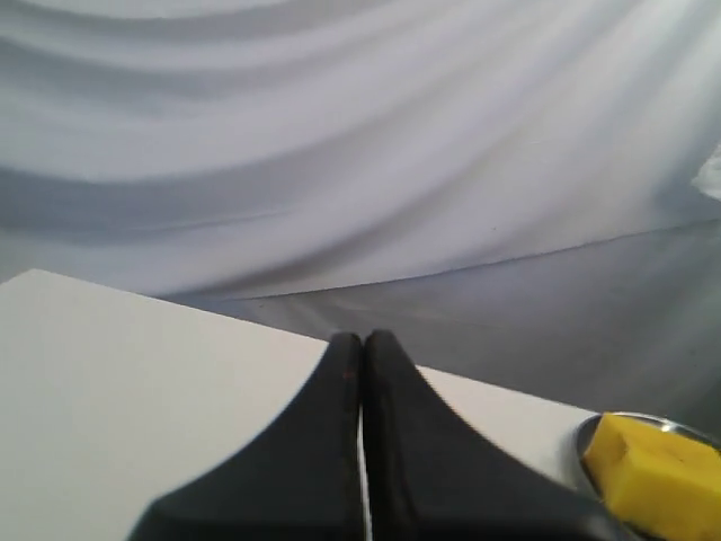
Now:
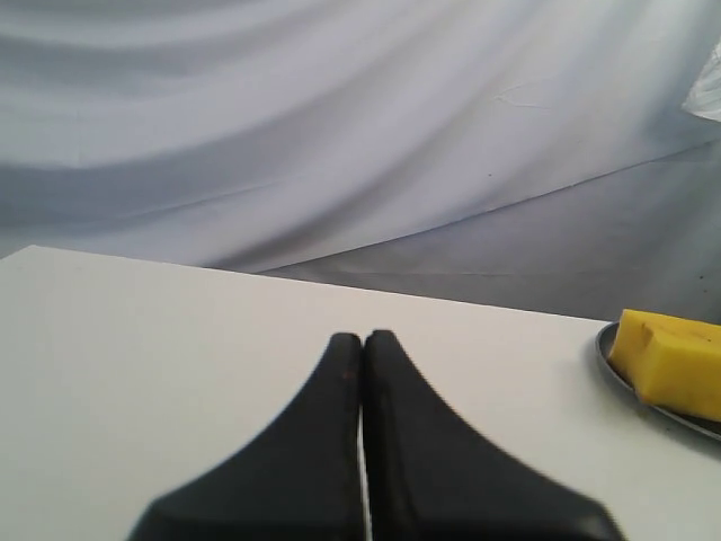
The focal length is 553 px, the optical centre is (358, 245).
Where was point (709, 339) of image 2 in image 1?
[682, 459]
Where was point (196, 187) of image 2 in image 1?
[203, 211]
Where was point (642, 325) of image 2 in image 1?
[619, 435]
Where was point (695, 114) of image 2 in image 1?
[703, 191]
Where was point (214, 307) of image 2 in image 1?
[203, 358]
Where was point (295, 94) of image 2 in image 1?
[310, 132]
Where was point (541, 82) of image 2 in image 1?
[554, 145]
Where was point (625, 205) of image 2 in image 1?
[625, 272]
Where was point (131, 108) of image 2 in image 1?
[147, 131]
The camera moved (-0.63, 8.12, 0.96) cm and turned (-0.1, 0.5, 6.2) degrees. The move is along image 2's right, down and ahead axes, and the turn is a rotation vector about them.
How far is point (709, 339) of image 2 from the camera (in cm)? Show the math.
Same point in image 1: (682, 459)
Lens distortion: small
Corrected for the turn = (682, 459) rotated by (0.1, -0.5, -6.2) degrees = (696, 421)
Disparity in y = 421 - 339 = 82 px
Pixels from centre = 421 - 245 = 176 px
Depth = (focal length · move down - pixels from centre · move ahead) / disparity = (553 · 8.12 - 176 · 0.96) / 82 = (4490.36 - 168.96) / 82 = 4321.4 / 82 = 52.7 cm
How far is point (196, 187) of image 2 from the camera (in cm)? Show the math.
Same point in image 1: (203, 211)
Lens distortion: small
Corrected for the turn = (203, 211) rotated by (0.1, -0.5, -6.2) degrees = (195, 227)
Disparity in y = 227 - 187 = 40 px
Pixels from centre = 227 - 245 = -18 px
Depth = (focal length · move down - pixels from centre · move ahead) / disparity = (553 · 8.12 - (-18) · 0.96) / 40 = (4490.36 - (-17.28)) / 40 = 4507.64 / 40 = 112.7 cm
